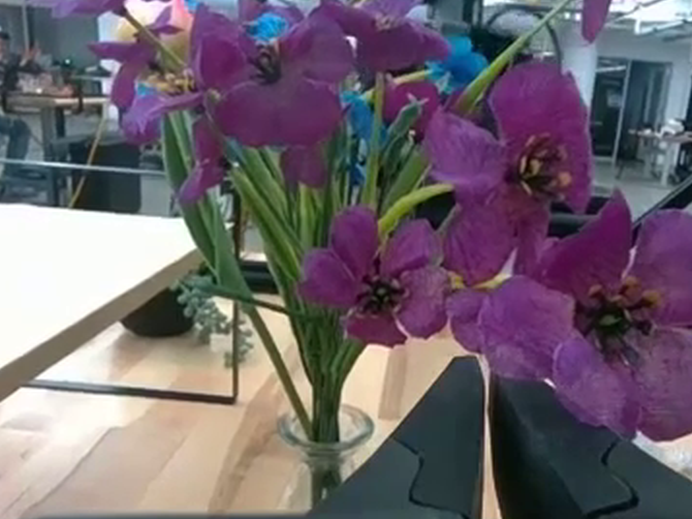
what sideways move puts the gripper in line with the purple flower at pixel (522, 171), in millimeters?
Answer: Right 5 mm.
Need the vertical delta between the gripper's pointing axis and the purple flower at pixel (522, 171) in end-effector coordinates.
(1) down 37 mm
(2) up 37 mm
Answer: 2
